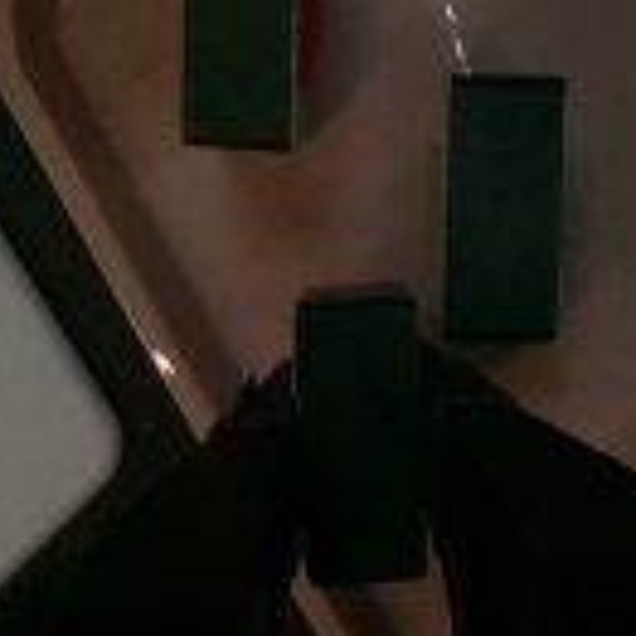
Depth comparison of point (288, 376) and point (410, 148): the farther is point (410, 148).
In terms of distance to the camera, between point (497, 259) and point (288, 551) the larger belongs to point (497, 259).
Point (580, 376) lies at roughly 17.7 centimeters from the camera.
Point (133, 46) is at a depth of 17.0 centimeters.
